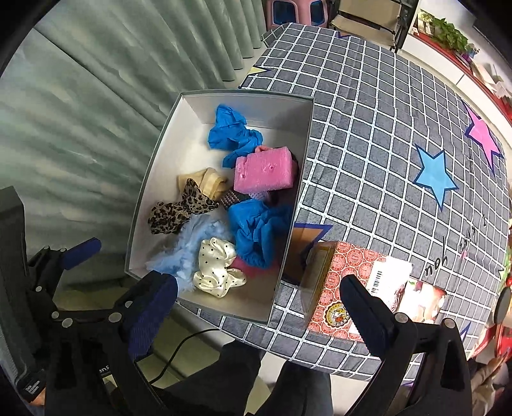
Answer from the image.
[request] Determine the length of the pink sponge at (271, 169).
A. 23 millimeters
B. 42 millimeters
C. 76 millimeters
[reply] C
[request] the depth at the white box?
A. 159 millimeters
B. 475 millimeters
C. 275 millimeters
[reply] C
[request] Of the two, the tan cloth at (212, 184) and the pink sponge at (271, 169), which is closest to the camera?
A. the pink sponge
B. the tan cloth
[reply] A
